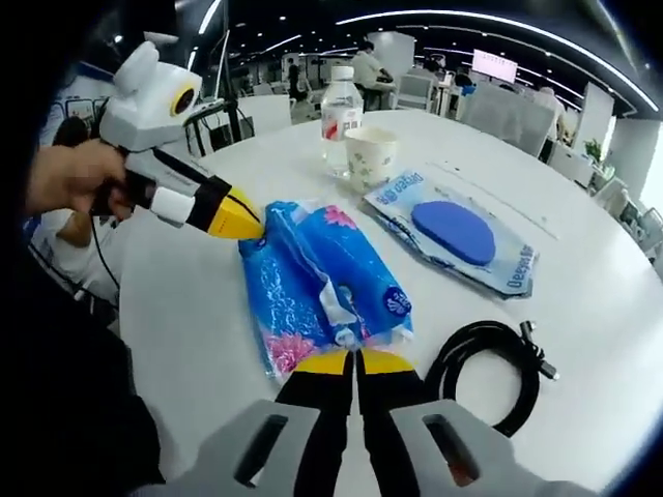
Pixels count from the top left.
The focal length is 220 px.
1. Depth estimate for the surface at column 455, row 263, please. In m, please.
0.204 m
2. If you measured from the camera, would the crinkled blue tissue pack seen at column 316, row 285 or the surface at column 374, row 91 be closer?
The crinkled blue tissue pack seen at column 316, row 285
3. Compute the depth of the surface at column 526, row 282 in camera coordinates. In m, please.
0.164 m
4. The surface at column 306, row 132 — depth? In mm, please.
551 mm
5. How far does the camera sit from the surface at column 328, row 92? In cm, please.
25.3 cm
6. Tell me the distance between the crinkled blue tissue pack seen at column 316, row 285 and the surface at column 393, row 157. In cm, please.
19.7 cm
